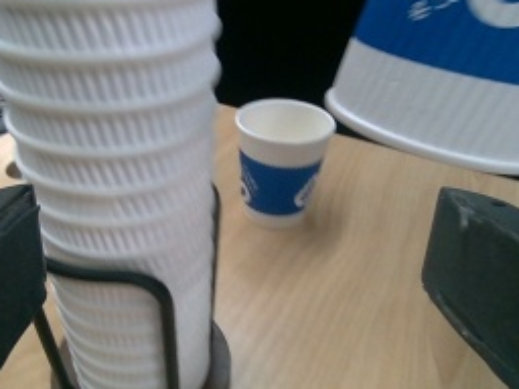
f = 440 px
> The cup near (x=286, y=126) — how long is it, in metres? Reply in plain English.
Around 0.109 metres long.
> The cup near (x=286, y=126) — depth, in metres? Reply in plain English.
Estimated at 0.384 metres.
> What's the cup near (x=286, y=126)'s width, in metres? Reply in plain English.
roughly 0.064 metres
